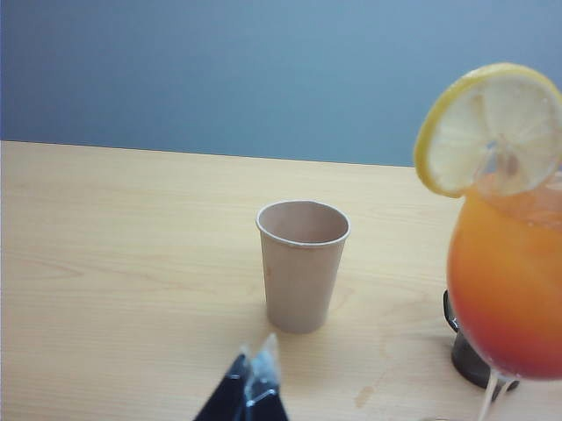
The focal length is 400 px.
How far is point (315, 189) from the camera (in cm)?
60.8
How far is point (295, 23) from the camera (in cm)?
61.8
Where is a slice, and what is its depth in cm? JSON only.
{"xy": [487, 127], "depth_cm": 15.2}
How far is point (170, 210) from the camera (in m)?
0.52
